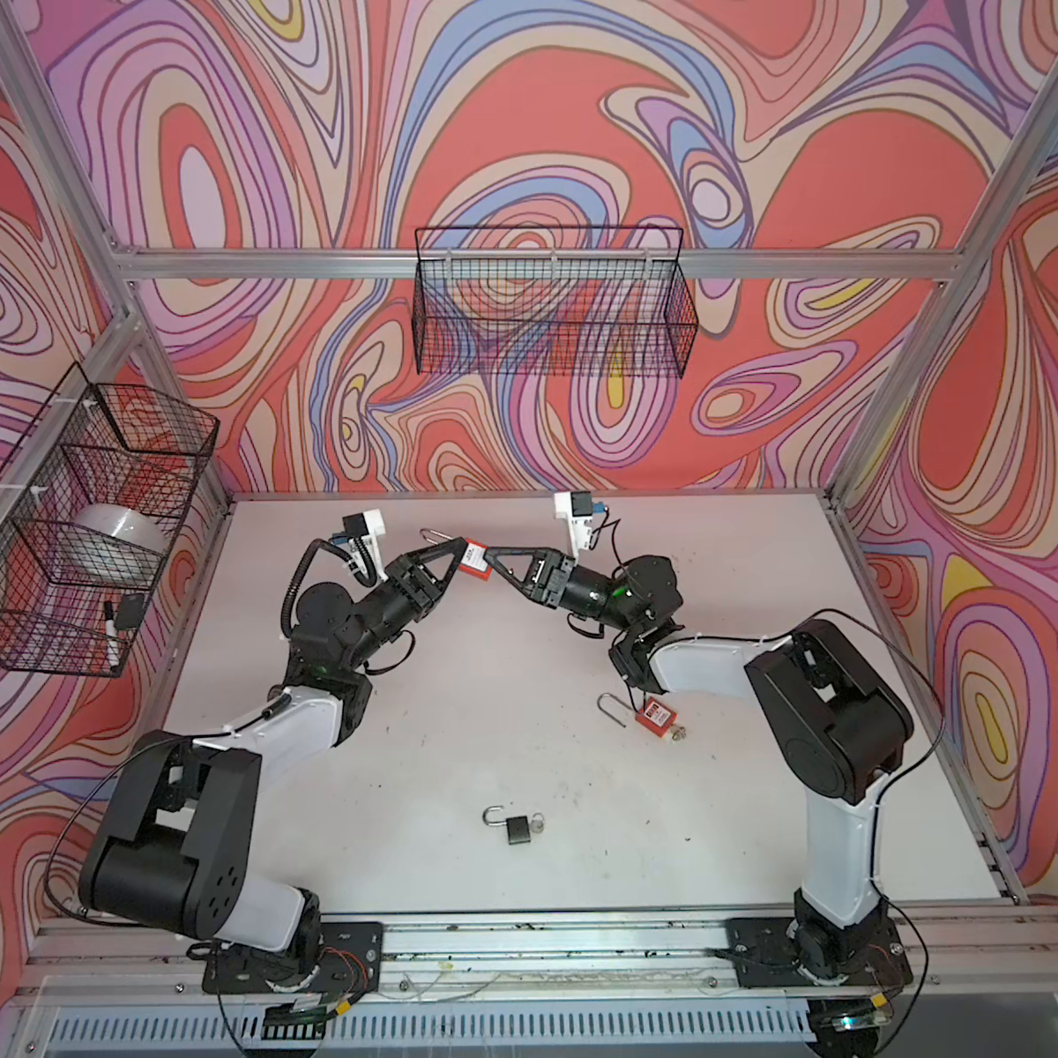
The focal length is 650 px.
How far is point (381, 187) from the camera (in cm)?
87.6
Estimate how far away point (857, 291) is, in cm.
99.4
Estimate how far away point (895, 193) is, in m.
0.879
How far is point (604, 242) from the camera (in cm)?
93.9
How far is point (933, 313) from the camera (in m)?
0.996
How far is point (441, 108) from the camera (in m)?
0.810
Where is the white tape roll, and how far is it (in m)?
(104, 538), 0.703 m
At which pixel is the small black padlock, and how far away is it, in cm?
(519, 830), 83.1 cm
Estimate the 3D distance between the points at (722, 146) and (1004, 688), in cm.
81.1
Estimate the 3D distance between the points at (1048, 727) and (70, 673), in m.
1.143
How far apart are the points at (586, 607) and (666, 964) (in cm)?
42.5
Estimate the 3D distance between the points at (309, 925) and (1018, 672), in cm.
91.3
